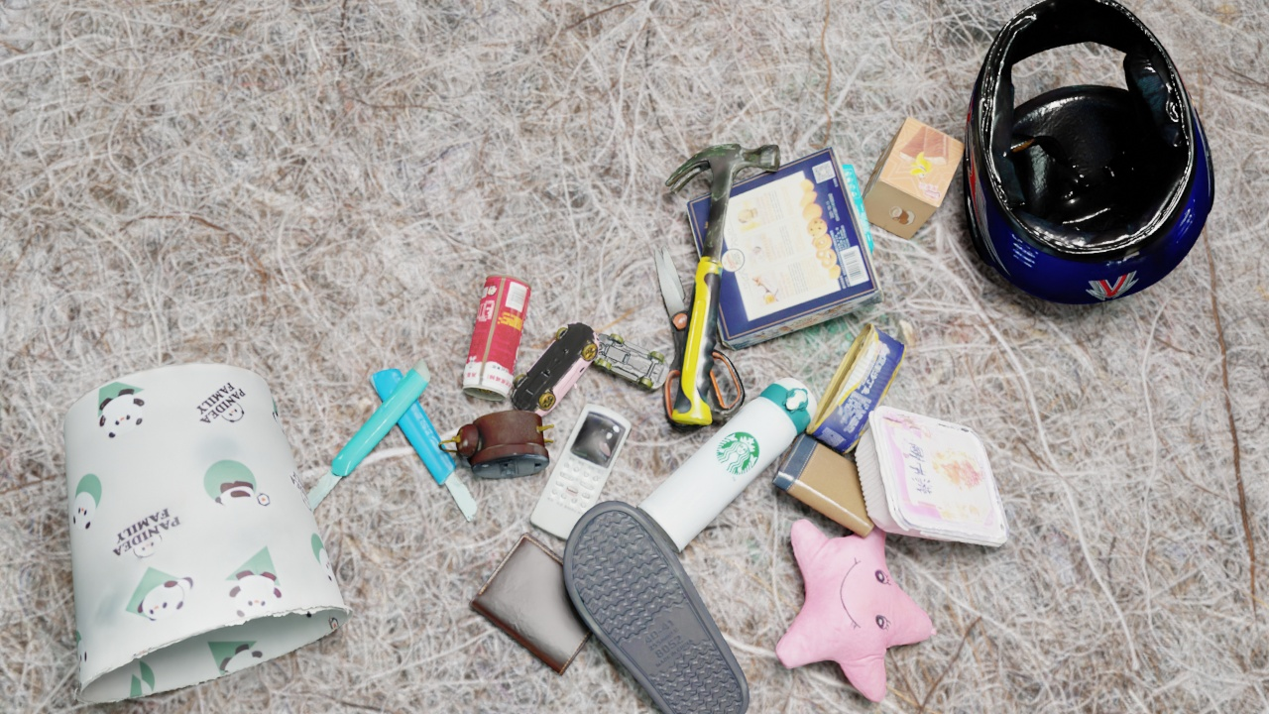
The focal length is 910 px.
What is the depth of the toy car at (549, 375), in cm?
100.3
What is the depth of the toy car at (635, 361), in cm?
102.0
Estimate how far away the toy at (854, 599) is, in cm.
95.0
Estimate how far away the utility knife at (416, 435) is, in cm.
98.3
